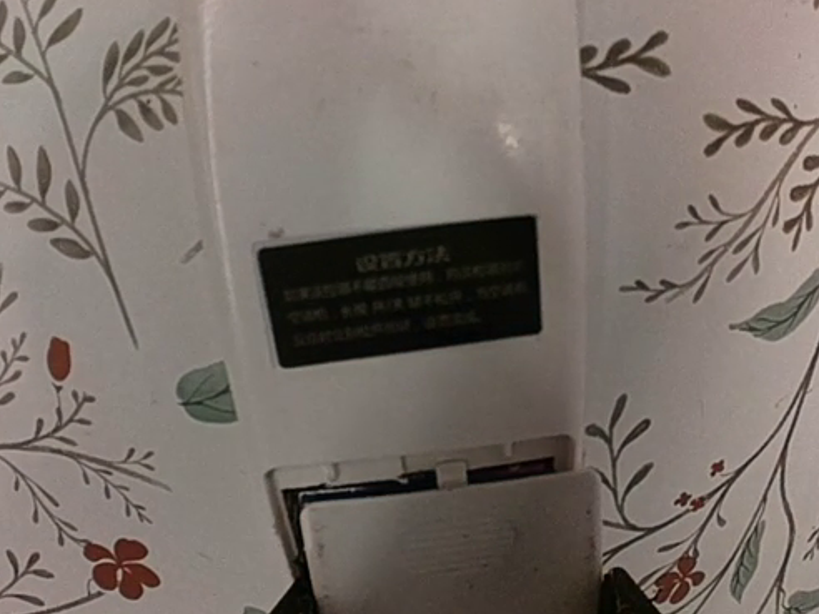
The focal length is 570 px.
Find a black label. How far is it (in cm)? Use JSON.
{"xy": [431, 287], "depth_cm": 7.5}
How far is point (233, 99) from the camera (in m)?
0.064
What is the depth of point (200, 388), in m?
0.093
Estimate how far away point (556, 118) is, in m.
0.072
